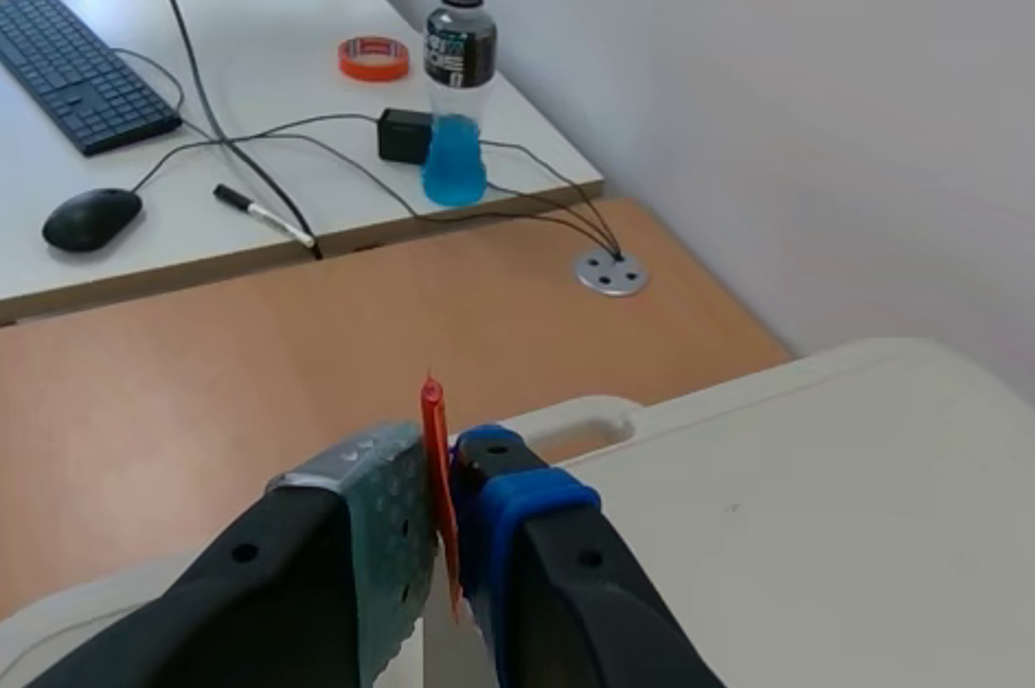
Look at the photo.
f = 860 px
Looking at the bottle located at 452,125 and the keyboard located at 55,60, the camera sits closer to the bottle.
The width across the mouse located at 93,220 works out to 5.4 cm.
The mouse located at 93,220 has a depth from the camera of 80.8 cm.
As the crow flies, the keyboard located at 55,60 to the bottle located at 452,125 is 52.9 cm.
